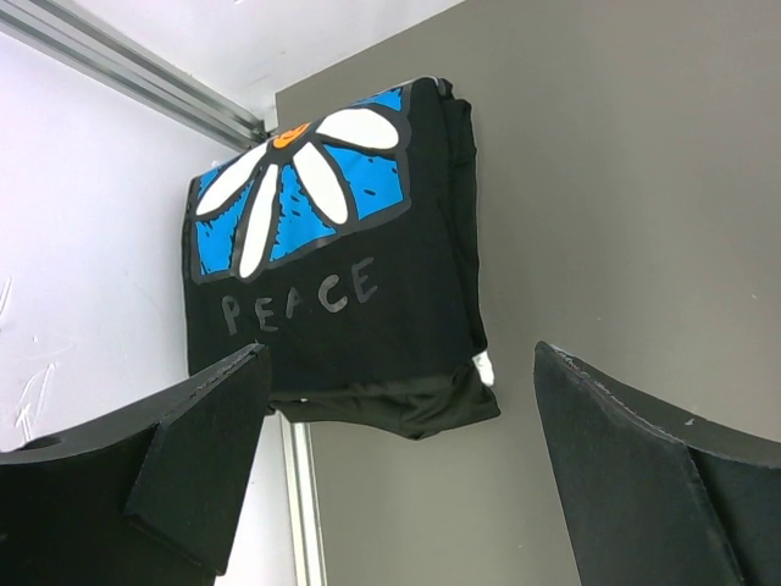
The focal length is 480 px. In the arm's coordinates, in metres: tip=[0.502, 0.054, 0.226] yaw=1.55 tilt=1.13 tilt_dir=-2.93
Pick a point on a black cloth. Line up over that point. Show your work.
Black cloth: at (361, 308)
Where the gripper would land: (531, 375)
Gap right in the image ≈ -0.095 m
Gap up in the image ≈ 0.044 m
Image right, in the arm's axes = (cos(yaw), sin(yaw)) = (cos(1.55), sin(1.55)) = (0.021, 1.000)
Image up, in the arm's axes = (-sin(yaw), cos(yaw)) = (-1.000, 0.021)
Move = gap right × image right + gap up × image up = -0.095 × (0.021, 1.000) + 0.044 × (-1.000, 0.021) = (-0.046, -0.094) m
Target = tip + move = (0.502, 0.054) + (-0.046, -0.094) = (0.456, -0.040) m
Length of the move = √((-0.046)² + (-0.094)²) = 0.105 m
Lined up before moving (within 0.02 m)? 0.105 ≥ 0.02, so no
